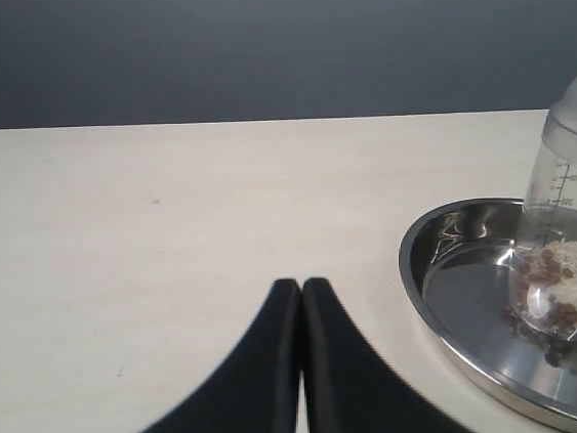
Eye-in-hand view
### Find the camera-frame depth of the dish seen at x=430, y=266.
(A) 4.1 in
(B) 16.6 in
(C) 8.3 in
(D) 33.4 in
B

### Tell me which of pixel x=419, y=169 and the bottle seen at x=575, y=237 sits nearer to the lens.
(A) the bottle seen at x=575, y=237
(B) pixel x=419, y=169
A

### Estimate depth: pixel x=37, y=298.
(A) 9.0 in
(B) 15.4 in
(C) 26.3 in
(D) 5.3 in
B

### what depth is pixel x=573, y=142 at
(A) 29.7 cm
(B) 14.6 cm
A

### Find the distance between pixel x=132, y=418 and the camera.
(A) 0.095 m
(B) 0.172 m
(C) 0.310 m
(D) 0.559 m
C

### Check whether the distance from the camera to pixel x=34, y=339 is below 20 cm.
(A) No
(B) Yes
A

